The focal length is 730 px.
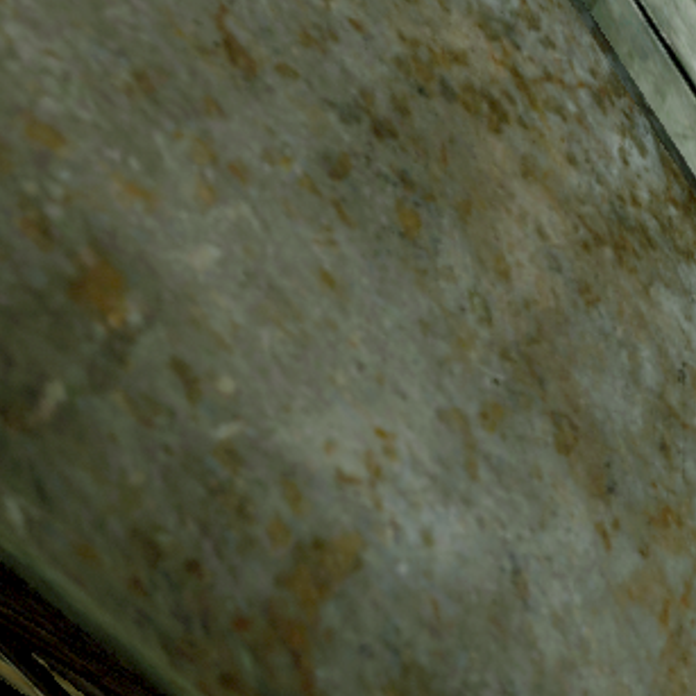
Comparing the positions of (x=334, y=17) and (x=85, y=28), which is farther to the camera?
(x=334, y=17)

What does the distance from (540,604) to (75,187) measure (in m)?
0.42

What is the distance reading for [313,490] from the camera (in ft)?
1.40

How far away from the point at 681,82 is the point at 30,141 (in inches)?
52.5

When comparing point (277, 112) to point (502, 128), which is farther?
point (502, 128)

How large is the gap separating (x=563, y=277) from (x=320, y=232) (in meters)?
0.28

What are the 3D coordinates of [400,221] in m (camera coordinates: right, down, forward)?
(0.04, -0.09, 0.53)

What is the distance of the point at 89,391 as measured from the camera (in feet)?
1.16

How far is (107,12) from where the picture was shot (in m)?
0.40

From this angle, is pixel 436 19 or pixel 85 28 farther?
pixel 436 19

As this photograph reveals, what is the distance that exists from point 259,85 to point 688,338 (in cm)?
56

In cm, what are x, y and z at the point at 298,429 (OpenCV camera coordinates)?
(-3, 5, 43)

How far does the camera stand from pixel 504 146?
0.65 meters

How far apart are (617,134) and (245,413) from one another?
0.60 m

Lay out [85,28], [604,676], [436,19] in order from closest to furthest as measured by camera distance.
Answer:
[85,28]
[604,676]
[436,19]

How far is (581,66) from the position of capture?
2.58 feet

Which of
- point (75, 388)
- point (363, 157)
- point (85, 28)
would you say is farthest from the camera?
point (363, 157)

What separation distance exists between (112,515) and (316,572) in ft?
0.40

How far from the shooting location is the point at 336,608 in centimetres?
42

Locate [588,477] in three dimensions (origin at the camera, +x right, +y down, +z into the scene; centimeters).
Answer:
(20, 10, 61)

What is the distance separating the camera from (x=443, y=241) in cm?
56

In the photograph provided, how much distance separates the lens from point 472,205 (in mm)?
594

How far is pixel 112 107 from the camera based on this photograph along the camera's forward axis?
1.29ft
